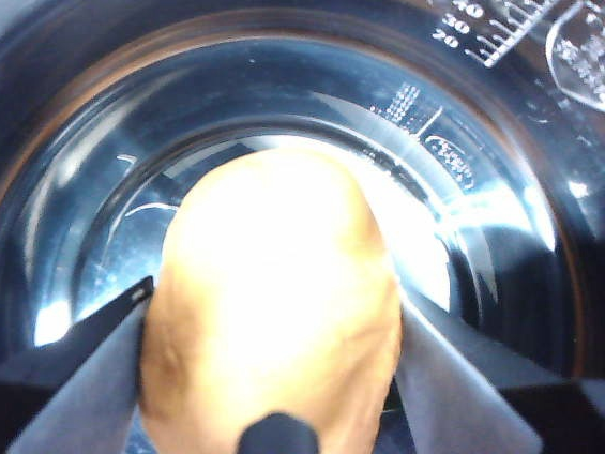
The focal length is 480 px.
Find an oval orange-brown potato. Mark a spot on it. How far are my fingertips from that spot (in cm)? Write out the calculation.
Where the fingertips would meet: at (270, 288), depth ≈ 13.4 cm
Oval orange-brown potato: at (271, 292), depth ≈ 9.1 cm
Ahead = object depth − fingertip depth = 9.1 − 13.4 = -4.3 cm
Right of the fingertips ≈ 0.0 cm
Down from the fingertips ≈ -0.7 cm
Distance = √(ahead² + right² + down²) = √((-4.3)² + 0.0² + (-0.7)²) = 4.4 cm
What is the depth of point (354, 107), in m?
0.15
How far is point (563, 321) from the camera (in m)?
0.13
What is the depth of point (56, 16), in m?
0.11
